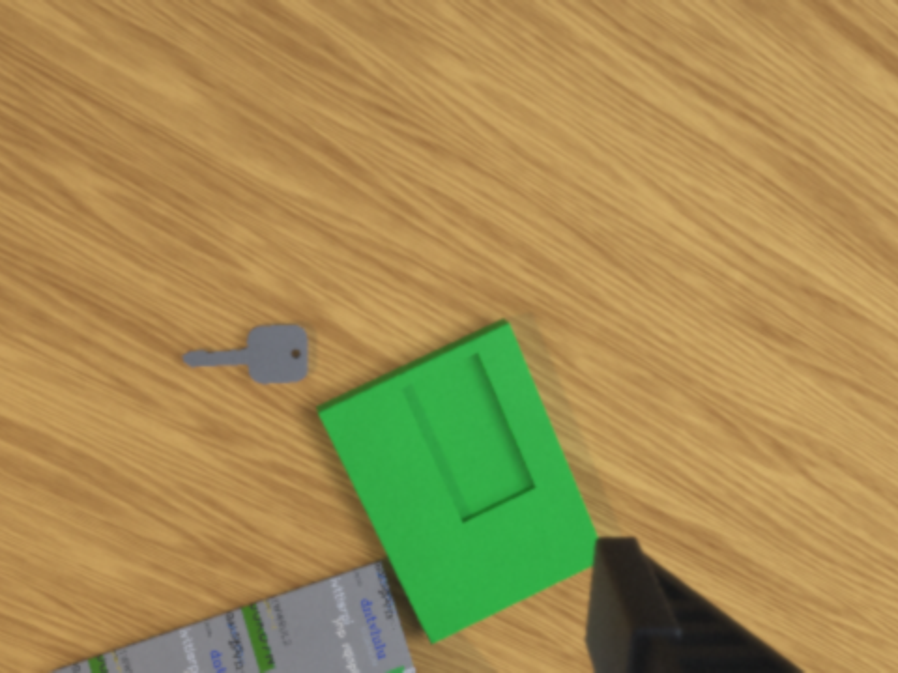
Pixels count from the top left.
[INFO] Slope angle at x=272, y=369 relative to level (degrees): 0
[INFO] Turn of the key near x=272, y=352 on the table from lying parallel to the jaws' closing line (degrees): 1
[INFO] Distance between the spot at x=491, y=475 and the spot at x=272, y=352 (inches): 4.3
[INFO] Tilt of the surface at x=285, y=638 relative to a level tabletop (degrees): 21
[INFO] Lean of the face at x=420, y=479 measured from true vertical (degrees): 90
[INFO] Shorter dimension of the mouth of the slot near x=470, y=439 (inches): 1.4
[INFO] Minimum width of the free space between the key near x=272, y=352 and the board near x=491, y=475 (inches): 0.5
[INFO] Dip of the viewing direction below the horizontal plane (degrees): 72
